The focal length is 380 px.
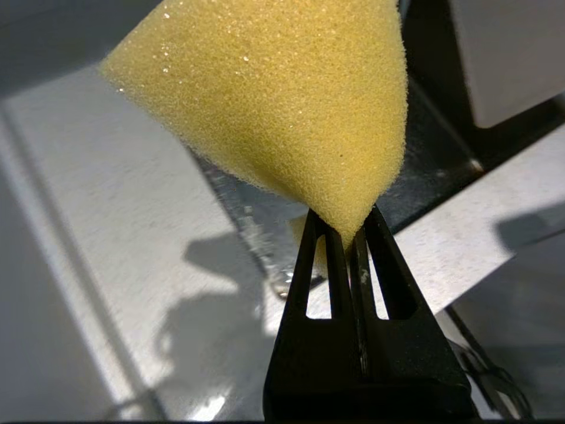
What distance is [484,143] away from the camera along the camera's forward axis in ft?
1.703

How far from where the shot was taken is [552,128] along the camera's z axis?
0.483 meters

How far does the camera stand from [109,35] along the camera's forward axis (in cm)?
55.6

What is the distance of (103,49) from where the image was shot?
546 mm
